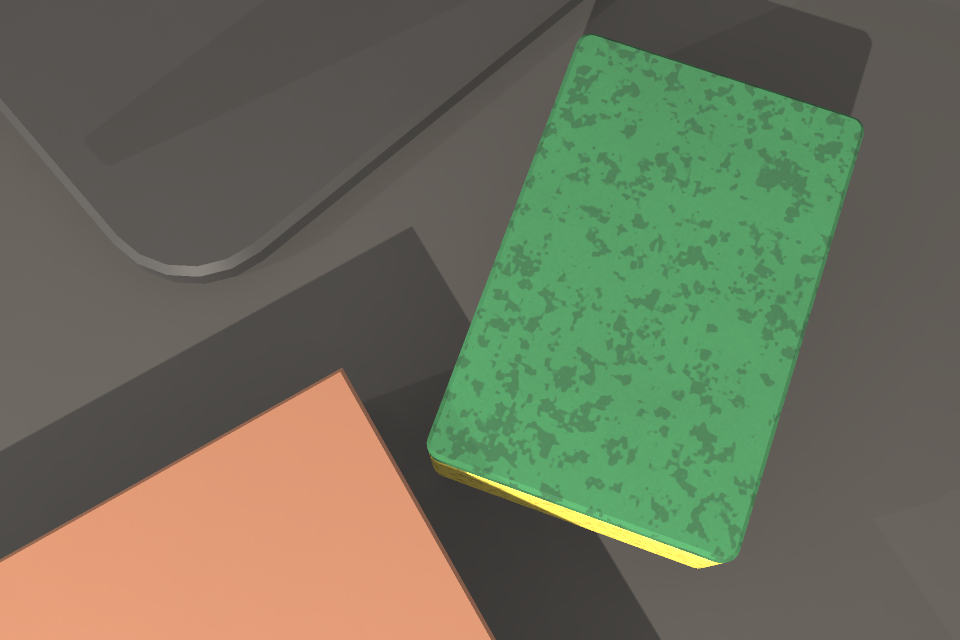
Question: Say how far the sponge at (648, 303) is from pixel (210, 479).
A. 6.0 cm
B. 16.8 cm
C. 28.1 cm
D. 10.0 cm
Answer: D

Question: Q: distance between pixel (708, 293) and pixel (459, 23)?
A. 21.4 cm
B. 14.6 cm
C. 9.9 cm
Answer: C

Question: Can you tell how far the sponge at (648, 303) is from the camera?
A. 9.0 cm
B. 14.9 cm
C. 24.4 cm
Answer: C

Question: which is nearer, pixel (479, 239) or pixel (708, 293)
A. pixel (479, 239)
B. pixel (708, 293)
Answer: B

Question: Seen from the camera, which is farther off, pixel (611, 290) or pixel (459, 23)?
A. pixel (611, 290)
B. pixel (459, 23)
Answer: B

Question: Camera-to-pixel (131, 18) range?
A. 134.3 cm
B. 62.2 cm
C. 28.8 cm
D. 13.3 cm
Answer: C

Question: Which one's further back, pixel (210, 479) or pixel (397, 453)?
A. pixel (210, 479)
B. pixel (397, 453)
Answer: B

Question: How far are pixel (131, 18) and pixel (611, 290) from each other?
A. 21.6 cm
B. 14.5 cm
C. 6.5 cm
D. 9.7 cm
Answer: B

